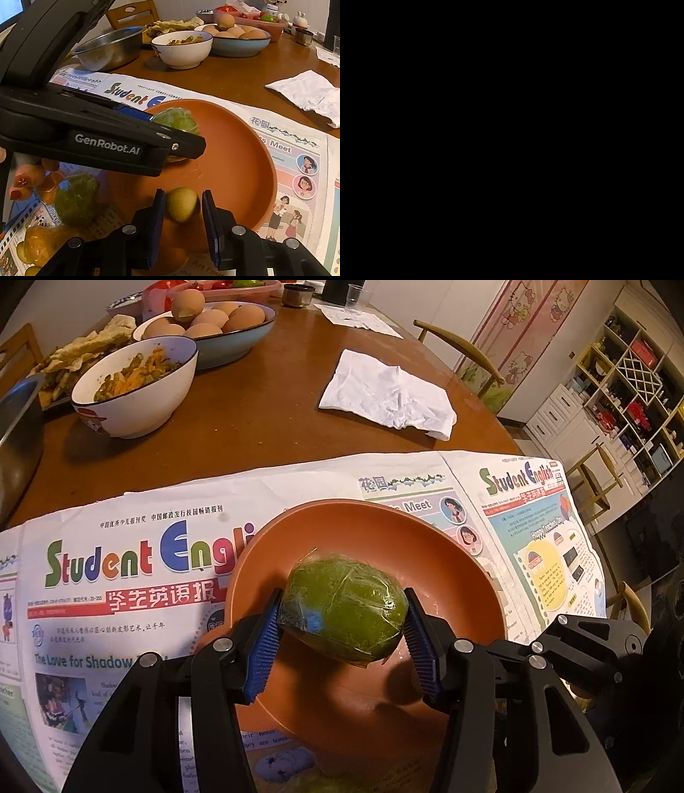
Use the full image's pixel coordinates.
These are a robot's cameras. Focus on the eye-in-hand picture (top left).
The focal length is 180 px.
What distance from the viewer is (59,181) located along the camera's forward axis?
143 mm

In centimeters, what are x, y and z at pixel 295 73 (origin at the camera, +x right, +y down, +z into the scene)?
(24.7, -13.5, 28.4)

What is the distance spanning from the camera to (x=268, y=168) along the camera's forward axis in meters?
0.127

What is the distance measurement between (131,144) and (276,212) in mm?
129

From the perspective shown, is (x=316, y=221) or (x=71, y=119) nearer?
(x=71, y=119)

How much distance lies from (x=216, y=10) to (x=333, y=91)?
49.5cm

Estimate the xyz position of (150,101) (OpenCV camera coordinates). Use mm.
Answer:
(-28, -52, 253)

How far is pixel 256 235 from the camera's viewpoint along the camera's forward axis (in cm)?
6.4

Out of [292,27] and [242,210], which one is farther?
[292,27]

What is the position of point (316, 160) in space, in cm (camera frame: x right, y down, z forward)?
(15.7, 2.2, 14.7)

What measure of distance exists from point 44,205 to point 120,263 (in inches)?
6.56

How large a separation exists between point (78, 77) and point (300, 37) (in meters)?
0.684

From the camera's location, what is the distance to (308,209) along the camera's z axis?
0.116 m

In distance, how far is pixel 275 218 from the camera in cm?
11.9

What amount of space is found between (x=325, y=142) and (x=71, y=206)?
273 millimetres

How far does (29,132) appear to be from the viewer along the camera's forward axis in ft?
0.169

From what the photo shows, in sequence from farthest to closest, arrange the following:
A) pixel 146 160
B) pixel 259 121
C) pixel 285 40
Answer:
1. pixel 285 40
2. pixel 259 121
3. pixel 146 160

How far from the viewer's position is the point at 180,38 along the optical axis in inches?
13.69

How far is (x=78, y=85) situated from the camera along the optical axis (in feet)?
1.172

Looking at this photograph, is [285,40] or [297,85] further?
[285,40]

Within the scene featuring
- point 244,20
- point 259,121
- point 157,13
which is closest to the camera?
point 259,121

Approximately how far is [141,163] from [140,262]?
0.042m

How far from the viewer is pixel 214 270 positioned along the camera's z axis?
0.331 ft
